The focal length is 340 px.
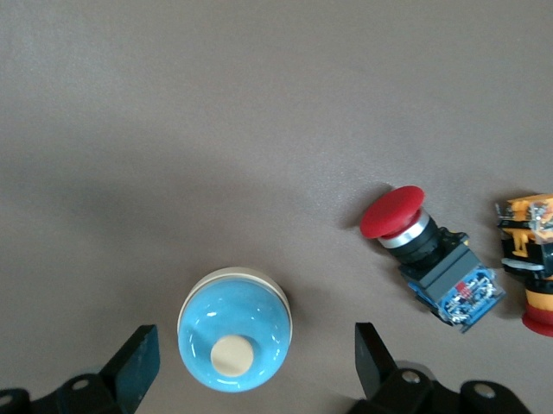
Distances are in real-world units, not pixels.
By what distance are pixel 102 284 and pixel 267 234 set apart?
99 mm

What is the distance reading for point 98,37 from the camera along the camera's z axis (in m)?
0.18

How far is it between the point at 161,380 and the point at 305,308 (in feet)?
0.32

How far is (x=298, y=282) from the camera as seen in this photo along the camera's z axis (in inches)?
7.81

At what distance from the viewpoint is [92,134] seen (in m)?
0.19

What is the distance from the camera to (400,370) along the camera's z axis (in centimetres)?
10.8

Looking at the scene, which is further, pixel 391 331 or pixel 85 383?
pixel 391 331

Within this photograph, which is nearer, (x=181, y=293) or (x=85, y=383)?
(x=85, y=383)

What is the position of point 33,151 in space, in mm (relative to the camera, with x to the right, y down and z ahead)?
(-136, -32, 184)

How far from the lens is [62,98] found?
18.3 cm

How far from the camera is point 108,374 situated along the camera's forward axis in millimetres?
113

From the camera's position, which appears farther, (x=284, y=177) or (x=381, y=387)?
(x=284, y=177)

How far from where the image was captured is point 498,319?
0.21 metres

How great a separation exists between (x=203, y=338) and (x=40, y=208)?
0.12 meters

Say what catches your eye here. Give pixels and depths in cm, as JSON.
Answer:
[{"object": "glossy blue domed bell", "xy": [235, 341], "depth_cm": 15.6}]

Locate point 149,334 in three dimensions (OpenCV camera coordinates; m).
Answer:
(-0.054, 0.053, 0.139)

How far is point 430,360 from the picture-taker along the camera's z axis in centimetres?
20.7

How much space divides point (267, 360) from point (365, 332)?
55 millimetres
